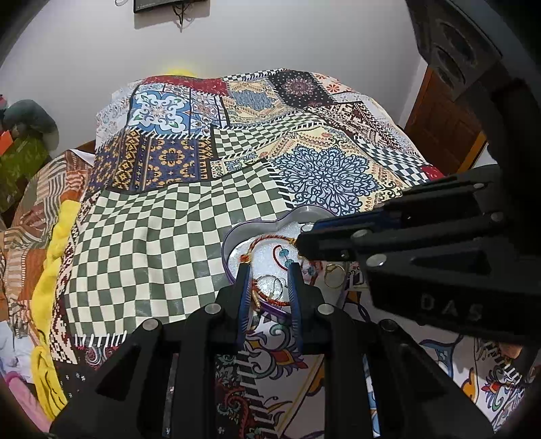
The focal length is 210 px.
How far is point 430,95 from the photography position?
1.232 m

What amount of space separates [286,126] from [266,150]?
9.3 centimetres

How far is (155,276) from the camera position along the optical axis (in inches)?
6.20

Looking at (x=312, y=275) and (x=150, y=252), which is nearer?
(x=312, y=275)

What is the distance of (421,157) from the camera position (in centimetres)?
42.2

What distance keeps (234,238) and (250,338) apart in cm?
8.1

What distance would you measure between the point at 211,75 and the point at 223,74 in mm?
70

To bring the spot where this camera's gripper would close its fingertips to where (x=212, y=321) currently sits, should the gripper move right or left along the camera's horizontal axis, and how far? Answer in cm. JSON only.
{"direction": "left", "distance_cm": 2.3}

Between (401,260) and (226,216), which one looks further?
(226,216)

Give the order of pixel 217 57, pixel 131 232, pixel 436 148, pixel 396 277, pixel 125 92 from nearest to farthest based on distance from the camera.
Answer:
pixel 396 277
pixel 131 232
pixel 125 92
pixel 217 57
pixel 436 148

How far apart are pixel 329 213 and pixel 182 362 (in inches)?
6.10

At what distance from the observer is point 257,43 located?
89.6 centimetres

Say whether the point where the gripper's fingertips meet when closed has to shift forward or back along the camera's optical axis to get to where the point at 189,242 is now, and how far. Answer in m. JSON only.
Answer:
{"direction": "forward", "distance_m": 0.051}

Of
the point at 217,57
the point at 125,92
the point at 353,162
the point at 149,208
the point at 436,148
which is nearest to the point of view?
the point at 149,208

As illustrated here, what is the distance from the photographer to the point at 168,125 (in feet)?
1.048

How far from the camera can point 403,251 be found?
0.212ft

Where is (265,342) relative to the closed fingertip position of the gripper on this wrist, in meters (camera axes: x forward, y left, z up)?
(0.009, 0.004, -0.061)

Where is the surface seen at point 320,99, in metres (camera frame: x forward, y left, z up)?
(0.509, -0.140, 0.334)

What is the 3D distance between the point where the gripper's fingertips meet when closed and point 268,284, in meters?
0.023

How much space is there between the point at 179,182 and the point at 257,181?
108 millimetres

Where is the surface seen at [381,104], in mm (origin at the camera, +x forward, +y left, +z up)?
(1518, -1020, 1046)

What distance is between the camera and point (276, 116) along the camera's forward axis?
0.415m

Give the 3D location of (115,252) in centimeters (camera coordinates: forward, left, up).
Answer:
(15.5, 14.8, -3.3)

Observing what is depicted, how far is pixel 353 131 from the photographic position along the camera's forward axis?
354 millimetres

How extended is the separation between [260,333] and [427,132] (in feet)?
7.016

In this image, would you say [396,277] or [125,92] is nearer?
[396,277]

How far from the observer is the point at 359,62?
113.5cm
